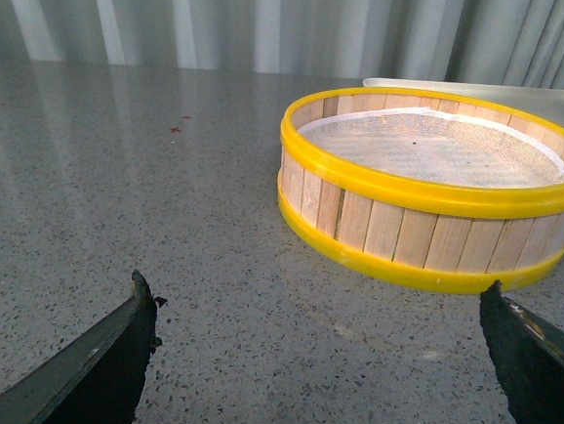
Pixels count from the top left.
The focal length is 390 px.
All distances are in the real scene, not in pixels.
Input: I'd like to know the distance between pixel (290, 55) and pixel (198, 287). No need to be exact.
Output: It comes to 62 cm.
Input: Where along the depth axis is pixel (203, 160), counting from the camera? No need to be exact.
Output: It's about 38 cm away.
Input: Find the depth of pixel (220, 28). No need to be exact.
Output: Maybe 73 cm.
Input: how far behind pixel (411, 183), depth-wise, is pixel (221, 165)? No need to be exact.
Output: About 17 cm.
Input: Estimate depth: pixel (290, 55). No need to be exact.
Output: Approximately 74 cm.
Input: Find which of pixel (212, 117) and pixel (198, 287) lies farther from the camera.
Output: That would be pixel (212, 117).
